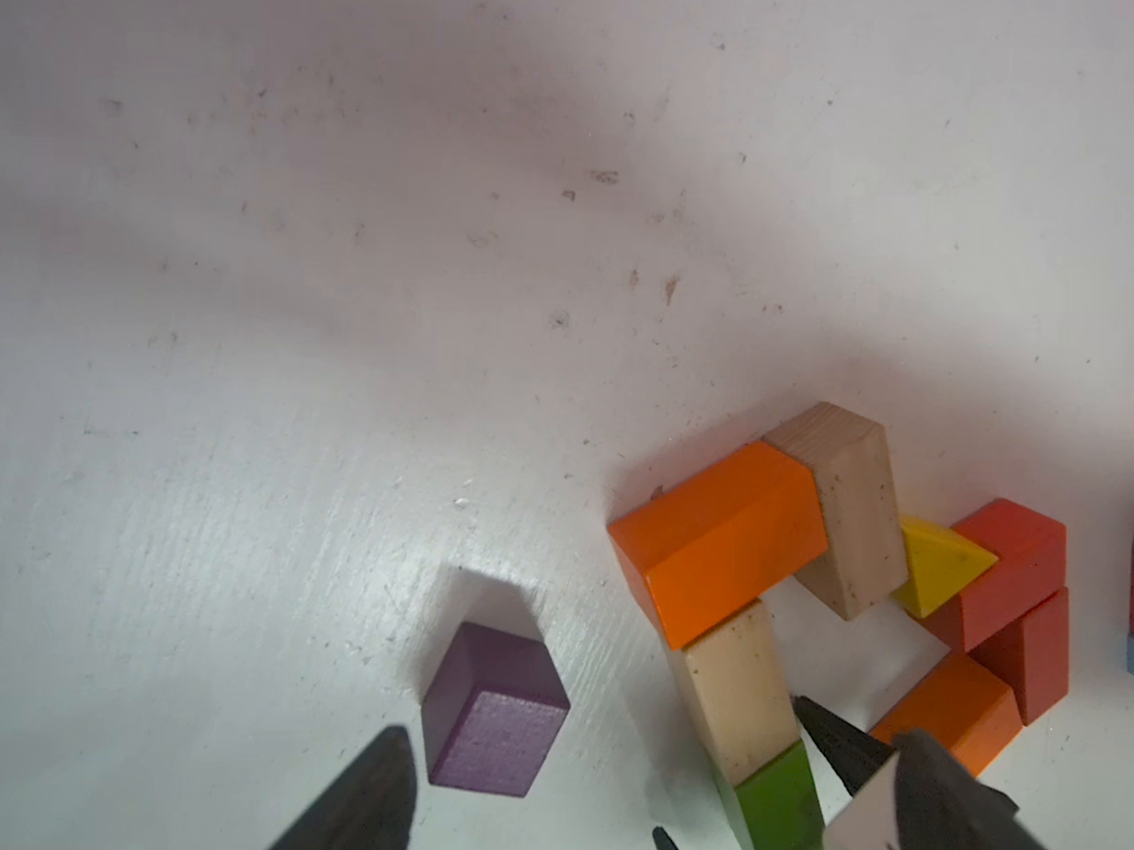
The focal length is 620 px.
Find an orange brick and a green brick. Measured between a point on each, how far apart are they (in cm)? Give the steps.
Orange brick: at (731, 528), depth ≈ 17.8 cm
Green brick: at (774, 804), depth ≈ 21.8 cm
Offset across the image ≈ 10.1 cm
Depth offset = 21.8 - 17.8 = 4.0 cm
Distance = sqrt(offset across the image^2 + depth offset^2) = sqrt(10.1^2 + 4.0^2) = 10.9 cm
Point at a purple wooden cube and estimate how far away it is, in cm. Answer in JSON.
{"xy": [498, 701], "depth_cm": 16.1}
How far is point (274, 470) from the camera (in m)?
0.152
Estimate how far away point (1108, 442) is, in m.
0.295
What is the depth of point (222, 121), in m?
0.131
